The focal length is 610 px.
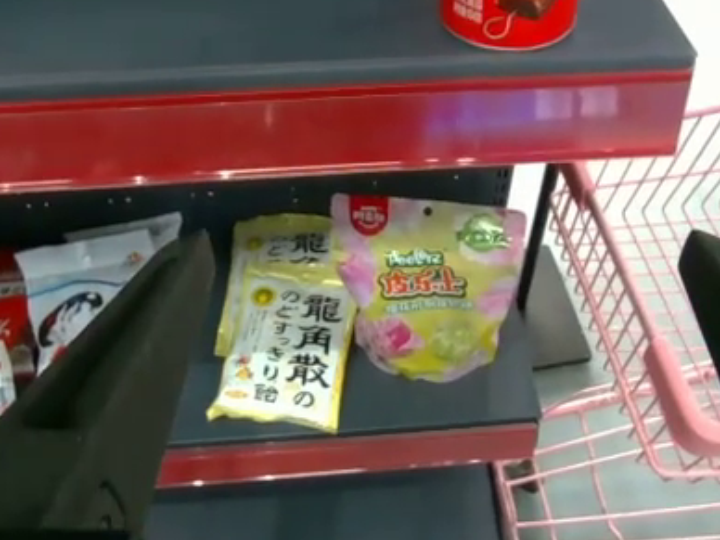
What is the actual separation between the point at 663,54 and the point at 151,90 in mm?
230

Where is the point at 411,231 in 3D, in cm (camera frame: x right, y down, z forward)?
(4.5, -3.3, 53.0)

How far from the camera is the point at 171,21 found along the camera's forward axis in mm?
306

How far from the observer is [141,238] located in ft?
2.293

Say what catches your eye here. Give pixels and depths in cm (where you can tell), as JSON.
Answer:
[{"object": "shelf", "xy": [177, 13], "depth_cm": 31.0}, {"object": "pink cart", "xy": [622, 310]}]

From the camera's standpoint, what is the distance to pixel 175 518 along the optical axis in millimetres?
950

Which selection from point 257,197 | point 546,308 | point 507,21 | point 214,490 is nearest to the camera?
point 507,21

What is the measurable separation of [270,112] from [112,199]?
0.533 metres

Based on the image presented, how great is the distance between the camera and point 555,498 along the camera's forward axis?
101.7cm

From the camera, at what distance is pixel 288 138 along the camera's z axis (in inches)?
11.13

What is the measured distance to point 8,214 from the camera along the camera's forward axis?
759 mm

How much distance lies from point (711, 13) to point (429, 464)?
2.095 m

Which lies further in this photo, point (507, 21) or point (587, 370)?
point (587, 370)

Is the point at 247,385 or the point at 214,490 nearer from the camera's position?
the point at 247,385

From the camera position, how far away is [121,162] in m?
0.287

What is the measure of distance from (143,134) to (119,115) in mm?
12

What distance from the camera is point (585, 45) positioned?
27.4 cm

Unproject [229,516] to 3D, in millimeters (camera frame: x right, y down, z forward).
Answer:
(-200, 381, 945)
